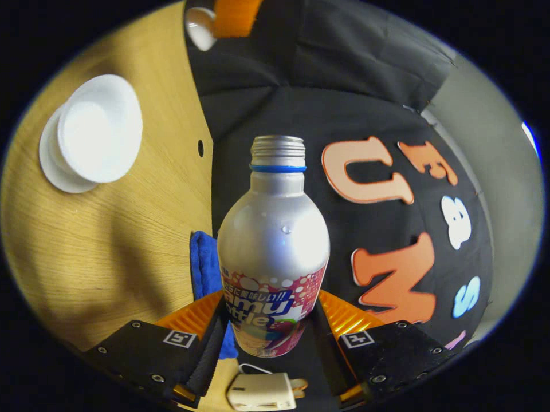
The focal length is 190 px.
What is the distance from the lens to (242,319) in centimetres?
9.2

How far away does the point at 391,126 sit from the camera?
51.2cm

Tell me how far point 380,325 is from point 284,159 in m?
0.116

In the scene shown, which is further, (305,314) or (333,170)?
(333,170)

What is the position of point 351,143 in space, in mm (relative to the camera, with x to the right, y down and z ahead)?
(232, -216, 495)

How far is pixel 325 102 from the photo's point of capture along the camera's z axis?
51.3 cm

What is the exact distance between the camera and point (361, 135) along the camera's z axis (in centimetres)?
49.9

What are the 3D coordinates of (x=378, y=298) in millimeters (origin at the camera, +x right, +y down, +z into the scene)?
(280, 277, 374)

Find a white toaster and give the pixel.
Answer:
(261, 391)

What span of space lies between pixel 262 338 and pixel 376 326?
0.247 feet

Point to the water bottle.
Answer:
(272, 240)

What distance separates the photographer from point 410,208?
1.469ft

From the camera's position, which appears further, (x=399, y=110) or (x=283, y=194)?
(x=399, y=110)

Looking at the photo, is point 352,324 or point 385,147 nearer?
point 352,324

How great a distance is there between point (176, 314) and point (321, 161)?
499mm

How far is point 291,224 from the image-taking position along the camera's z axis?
0.081m

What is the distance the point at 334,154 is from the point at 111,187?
513 millimetres

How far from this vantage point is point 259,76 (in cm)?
50.7

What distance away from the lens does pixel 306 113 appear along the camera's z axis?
0.515 m
